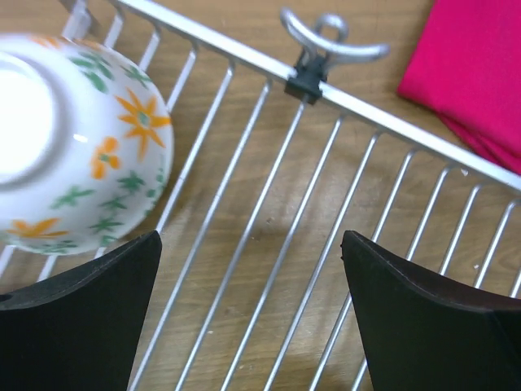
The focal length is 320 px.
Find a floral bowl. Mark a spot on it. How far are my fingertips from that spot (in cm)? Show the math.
Where the fingertips would meet: pixel (249, 239), depth ≈ 14.9 cm
Floral bowl: pixel (87, 132), depth ≈ 13.8 cm
Ahead = object depth - fingertip depth = 13.8 - 14.9 = -1.1 cm
Right of the fingertips ≈ -7.0 cm
Down from the fingertips ≈ -4.8 cm
Straight-line distance = sqrt(ahead^2 + right^2 + down^2) = sqrt((-1.1)^2 + (-7.0)^2 + (-4.8)^2) = 8.6 cm
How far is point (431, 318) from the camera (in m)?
0.068
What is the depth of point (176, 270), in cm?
22.4
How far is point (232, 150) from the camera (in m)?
0.230
